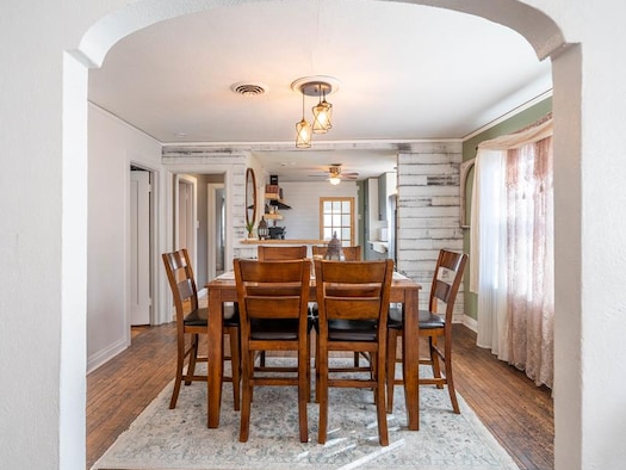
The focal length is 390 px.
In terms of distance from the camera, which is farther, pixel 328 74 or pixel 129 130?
pixel 129 130

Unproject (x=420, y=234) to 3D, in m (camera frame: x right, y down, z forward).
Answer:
(1.34, -0.01, 4.92)

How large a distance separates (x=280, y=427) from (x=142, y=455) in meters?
0.74

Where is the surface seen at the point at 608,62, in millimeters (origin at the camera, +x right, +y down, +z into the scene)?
(796, -465, 1061)

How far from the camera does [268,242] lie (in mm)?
4767

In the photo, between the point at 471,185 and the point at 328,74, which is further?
the point at 471,185

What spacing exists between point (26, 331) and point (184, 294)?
154 centimetres

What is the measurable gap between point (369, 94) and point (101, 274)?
2825 millimetres

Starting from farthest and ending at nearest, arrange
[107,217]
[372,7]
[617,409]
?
[107,217], [372,7], [617,409]

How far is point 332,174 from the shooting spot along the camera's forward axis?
7.16 m

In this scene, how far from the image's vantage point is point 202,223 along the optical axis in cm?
683

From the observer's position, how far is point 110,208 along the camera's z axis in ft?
11.9

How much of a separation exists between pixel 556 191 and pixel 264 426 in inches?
77.5

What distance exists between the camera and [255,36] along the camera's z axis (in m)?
2.18

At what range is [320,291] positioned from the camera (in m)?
2.03

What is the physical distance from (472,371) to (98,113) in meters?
3.89

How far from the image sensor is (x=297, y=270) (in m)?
2.03

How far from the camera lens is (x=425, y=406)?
2.61 meters

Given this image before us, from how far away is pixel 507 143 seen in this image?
3370 millimetres

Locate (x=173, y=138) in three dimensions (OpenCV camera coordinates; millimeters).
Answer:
(-1678, -1154, 4659)

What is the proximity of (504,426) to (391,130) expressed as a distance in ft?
10.1

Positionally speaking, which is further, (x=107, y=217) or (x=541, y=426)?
(x=107, y=217)

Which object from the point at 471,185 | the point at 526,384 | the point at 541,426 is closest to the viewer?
the point at 541,426
